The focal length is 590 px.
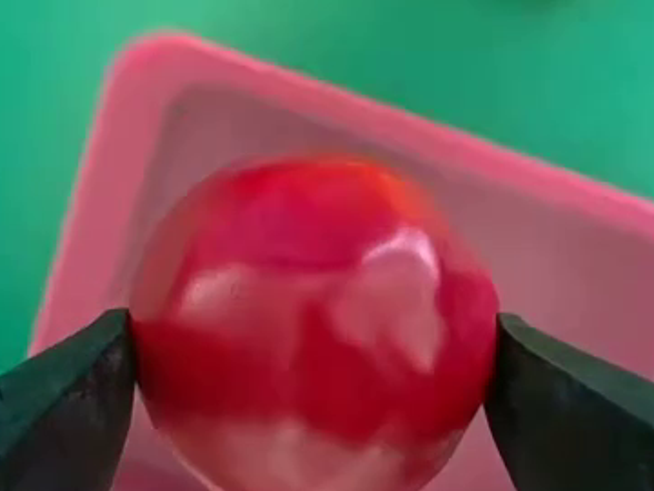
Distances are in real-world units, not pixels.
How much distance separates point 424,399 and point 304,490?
0.078 feet

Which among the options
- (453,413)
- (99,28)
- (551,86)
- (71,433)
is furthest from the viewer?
(551,86)

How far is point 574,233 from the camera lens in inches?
10.31

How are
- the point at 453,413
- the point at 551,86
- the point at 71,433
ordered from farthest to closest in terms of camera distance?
1. the point at 551,86
2. the point at 453,413
3. the point at 71,433

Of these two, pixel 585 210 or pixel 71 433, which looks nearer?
pixel 71 433

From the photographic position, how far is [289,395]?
0.290ft

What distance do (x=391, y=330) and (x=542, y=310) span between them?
19.6 cm

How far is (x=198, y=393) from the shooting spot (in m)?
0.092

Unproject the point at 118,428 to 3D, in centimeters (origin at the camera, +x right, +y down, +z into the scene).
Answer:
(-3.5, 3.1, 9.5)

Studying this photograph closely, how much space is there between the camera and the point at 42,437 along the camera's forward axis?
0.065 meters

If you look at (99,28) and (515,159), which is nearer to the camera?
(99,28)

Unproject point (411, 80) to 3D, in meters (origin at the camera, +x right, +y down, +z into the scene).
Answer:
(0.033, -0.066, 0.242)

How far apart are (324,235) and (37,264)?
200 millimetres

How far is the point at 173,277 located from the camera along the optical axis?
93 millimetres

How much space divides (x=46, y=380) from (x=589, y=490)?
0.225 feet

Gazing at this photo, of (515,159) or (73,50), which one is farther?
(515,159)

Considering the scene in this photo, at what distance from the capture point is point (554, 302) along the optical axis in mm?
267

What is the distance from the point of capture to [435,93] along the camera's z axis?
245mm

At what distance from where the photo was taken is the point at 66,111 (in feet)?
0.751

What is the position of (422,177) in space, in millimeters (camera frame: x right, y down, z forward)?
(38, -28, 251)

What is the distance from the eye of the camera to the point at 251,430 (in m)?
0.091

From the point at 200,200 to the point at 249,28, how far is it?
155mm

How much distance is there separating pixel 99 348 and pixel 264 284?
0.088 ft
